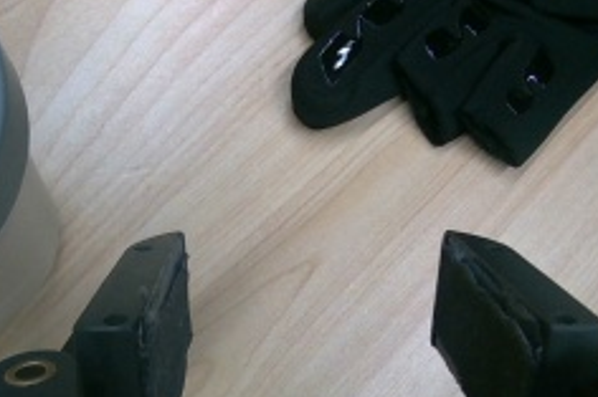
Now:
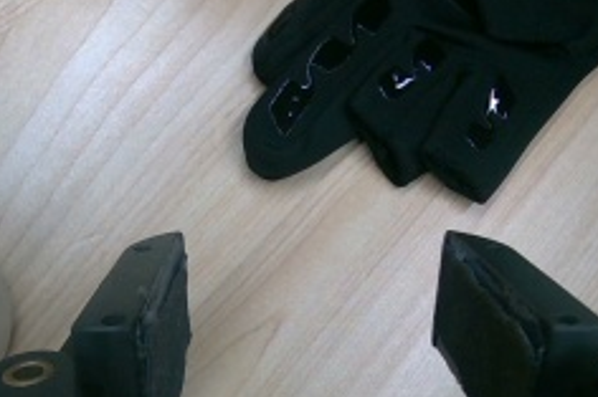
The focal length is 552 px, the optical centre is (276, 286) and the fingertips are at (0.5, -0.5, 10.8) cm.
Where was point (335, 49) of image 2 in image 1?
[385, 6]
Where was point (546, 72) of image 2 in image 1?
[586, 46]
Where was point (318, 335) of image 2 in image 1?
[352, 280]
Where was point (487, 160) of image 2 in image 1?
[525, 126]
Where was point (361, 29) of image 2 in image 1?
out of view
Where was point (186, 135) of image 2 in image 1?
[235, 80]
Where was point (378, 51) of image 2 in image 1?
[426, 13]
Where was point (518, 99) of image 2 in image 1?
[557, 70]
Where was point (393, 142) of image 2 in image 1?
[435, 100]
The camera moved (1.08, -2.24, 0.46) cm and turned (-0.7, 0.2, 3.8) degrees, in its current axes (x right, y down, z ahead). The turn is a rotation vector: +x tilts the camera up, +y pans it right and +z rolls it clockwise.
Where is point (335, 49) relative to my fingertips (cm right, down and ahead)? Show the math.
In image 1: (385, 6)
Lens distortion: small
Without the rotation = (385, 6) rotated by (0.7, -0.2, -3.8) degrees = (365, -9)
Shift in y = -9 - 49 = -58 px
Pixels from centre = -9 - 286 = -295 px
Depth = (focal length · move down - pixels from centre · move ahead) / shift = (552 · (-2.24) - (-295) · 0.46) / (-58) = (-1236.48 - (-135.7)) / (-58) = -1100.78 / (-58) = 19.0 cm
Right of the camera = (x - centre x) · depth / focal length = (335 - 276) · 19.0 / 552 = 2.0 cm
Down from the camera = (y - centre y) · depth / focal length = (49 - 286) · 19.0 / 552 = -8.2 cm
From the fingertips = (right, down, depth) - fingertips = (2.0, -8.2, 19.0) - (0.5, -0.5, 10.8) = (1.5, -7.7, 8.2) cm
Would the fingertips close on that exact spot? no
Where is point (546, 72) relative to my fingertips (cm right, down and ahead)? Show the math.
In image 1: (586, 46)
Lens distortion: small
Without the rotation = (586, 46) rotated by (0.7, -0.2, -3.8) degrees = (568, 18)
Shift in y = 18 - 72 = -54 px
Pixels from centre = 18 - 286 = -268 px
Depth = (focal length · move down - pixels from centre · move ahead) / shift = (552 · (-2.24) - (-268) · 0.46) / (-54) = (-1236.48 - (-123.28)) / (-54) = -1113.2 / (-54) = 20.6 cm
Right of the camera = (x - centre x) · depth / focal length = (546 - 276) · 20.6 / 552 = 10.1 cm
Down from the camera = (y - centre y) · depth / focal length = (72 - 286) · 20.6 / 552 = -8.0 cm
From the fingertips = (right, down, depth) - fingertips = (10.1, -8.0, 20.6) - (0.5, -0.5, 10.8) = (9.6, -7.5, 9.8) cm
Would the fingertips close on that exact spot? no
